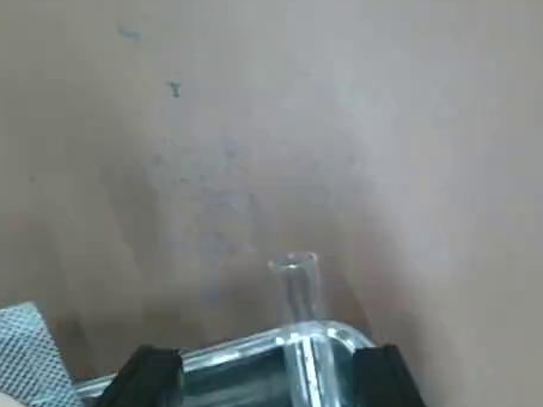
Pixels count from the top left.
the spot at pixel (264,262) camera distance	8.2 inches
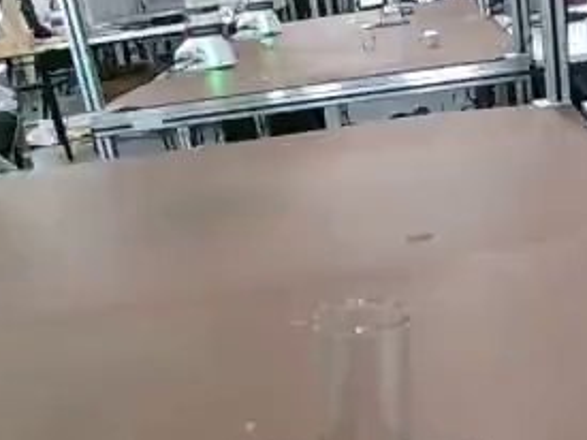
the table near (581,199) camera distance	38.1 inches
